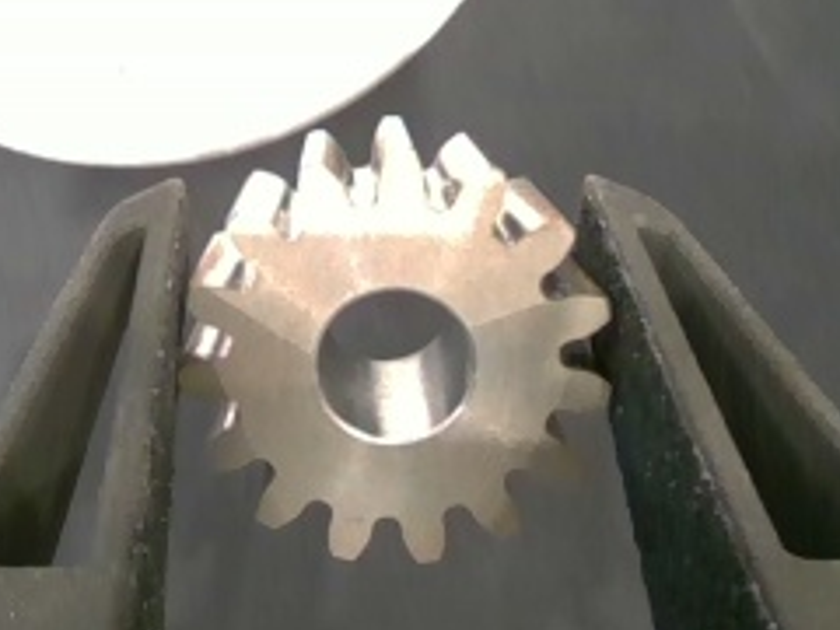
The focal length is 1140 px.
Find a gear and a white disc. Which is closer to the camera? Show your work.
Gear: pixel (316, 358), depth ~ 10.8 cm
White disc: pixel (138, 19), depth ~ 18.6 cm
Comparison: 10.8 < 18.6
Closer to the camera: gear
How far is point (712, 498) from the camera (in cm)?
8.2
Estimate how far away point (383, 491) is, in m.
0.109
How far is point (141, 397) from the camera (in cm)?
8.9
